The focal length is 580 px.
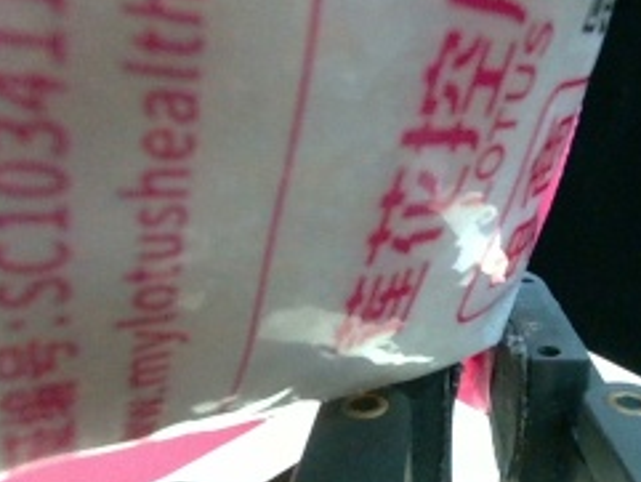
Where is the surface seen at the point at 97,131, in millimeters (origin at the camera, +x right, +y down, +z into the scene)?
(-16, -8, 46)

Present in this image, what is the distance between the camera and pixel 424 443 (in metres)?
0.079

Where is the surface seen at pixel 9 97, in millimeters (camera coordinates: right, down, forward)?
(-21, -10, 44)

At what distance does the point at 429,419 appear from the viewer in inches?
3.07

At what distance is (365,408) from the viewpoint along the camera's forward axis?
7.3cm

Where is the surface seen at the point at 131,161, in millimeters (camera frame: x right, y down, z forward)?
(-14, -6, 48)

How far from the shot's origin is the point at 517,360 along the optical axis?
0.242 feet

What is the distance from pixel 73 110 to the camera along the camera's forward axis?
45 mm

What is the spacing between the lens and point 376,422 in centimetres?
6.9

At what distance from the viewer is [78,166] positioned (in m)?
0.047

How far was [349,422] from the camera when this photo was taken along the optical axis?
6.9 cm

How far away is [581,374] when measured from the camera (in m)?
0.070
